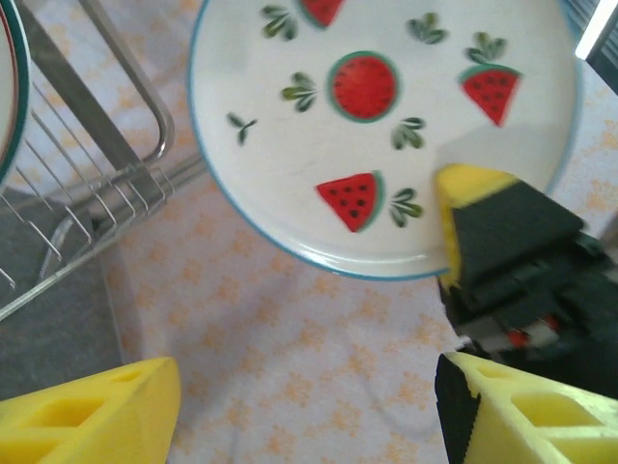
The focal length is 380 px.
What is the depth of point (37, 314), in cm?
59.6
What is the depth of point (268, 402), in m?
0.662
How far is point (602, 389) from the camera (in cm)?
14.5
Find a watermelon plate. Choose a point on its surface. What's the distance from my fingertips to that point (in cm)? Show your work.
Where the fingertips would meet: pixel (309, 373), depth ≈ 9.4 cm
Watermelon plate: pixel (386, 127), depth ≈ 20.6 cm
Forward = object depth − fingertip depth = 20.6 − 9.4 = 11.2 cm
Right of the fingertips ≈ 4.4 cm
Down from the fingertips ≈ -9.2 cm
Straight-line distance = √(forward² + right² + down²) = √(11.2² + 4.4² + (-9.2)²) = 15.1 cm
